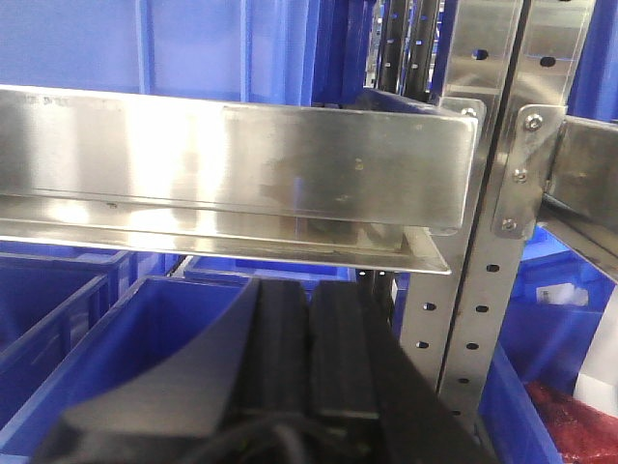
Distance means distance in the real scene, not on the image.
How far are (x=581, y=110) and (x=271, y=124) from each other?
0.418m

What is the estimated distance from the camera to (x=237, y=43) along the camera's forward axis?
0.983ft

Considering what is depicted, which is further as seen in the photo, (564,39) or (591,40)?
(591,40)

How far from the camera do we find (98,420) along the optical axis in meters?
0.058

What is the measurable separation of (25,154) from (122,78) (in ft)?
0.245

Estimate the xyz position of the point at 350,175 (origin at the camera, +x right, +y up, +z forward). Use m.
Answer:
(0.031, 0.021, 0.287)

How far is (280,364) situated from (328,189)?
8.38 inches

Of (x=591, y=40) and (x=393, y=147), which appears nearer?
(x=393, y=147)

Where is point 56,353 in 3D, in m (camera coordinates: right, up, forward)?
(-0.418, -0.247, 0.832)

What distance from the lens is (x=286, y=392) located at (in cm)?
7.5

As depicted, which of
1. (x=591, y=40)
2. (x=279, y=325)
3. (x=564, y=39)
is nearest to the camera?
(x=279, y=325)

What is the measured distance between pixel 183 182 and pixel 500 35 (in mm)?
271

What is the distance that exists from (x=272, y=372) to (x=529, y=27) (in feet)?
1.258

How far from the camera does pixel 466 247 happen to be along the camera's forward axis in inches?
18.42

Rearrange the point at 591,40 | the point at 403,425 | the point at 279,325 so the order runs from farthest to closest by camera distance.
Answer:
the point at 591,40 > the point at 279,325 > the point at 403,425

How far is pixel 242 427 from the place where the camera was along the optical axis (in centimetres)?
6.4

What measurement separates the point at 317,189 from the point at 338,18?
0.471m

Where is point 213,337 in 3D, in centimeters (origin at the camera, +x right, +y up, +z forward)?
(-1.5, -2.3, 8.7)

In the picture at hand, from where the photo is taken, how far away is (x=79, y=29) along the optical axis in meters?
0.300

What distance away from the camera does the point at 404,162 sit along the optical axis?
0.941ft

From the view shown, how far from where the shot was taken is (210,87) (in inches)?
12.09

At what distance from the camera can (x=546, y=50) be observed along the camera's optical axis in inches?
14.94

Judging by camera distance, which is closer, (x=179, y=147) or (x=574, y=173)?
(x=179, y=147)
